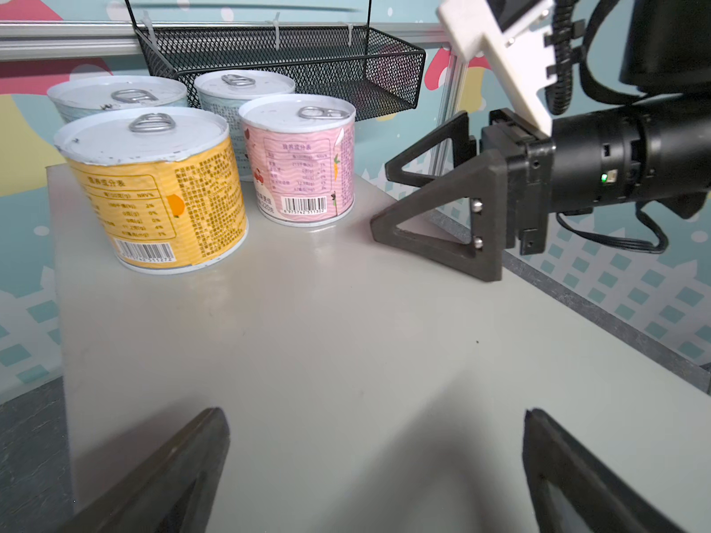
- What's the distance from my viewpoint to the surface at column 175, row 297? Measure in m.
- I'd estimate 0.159 m.
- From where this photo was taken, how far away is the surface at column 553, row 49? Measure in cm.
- That's 15.7 cm.
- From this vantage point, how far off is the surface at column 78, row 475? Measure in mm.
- Roughly 103 mm from the viewpoint.
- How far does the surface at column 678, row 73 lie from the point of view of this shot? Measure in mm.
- 137 mm or so.
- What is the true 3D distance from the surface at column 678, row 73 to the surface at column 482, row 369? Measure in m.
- Just about 0.170 m.
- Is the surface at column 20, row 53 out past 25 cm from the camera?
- Yes.
